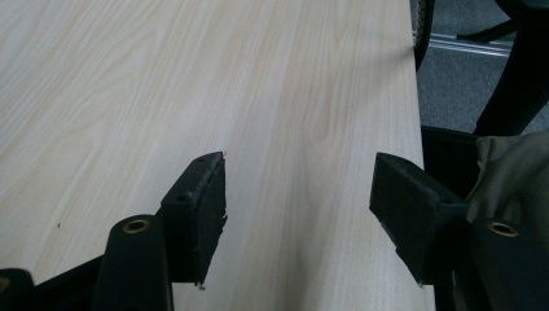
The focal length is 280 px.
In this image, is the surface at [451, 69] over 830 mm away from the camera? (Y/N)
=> Y
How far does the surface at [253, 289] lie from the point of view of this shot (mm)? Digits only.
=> 151
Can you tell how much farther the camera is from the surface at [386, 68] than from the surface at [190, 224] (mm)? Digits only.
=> 165
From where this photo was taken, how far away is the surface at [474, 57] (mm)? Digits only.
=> 1208
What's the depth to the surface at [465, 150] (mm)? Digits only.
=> 349
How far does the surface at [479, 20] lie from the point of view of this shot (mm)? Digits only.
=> 1332
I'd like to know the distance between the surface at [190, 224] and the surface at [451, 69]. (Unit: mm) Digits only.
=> 1397
